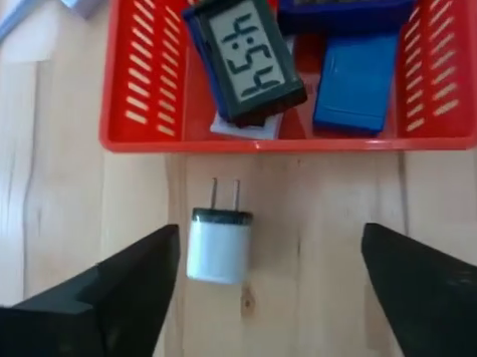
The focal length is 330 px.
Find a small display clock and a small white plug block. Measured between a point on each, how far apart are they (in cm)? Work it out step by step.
Small display clock: at (244, 58), depth ≈ 14.3 cm
Small white plug block: at (219, 244), depth ≈ 15.2 cm
Offset in the image plane ≈ 8.4 cm
Depth offset = 15.2 - 14.3 = 0.9 cm
Distance = √(offset in the image plane² + depth offset²) = √(8.4² + 0.9²) = 8.4 cm
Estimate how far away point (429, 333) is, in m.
0.074
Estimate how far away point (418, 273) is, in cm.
7.7
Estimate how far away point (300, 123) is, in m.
0.179
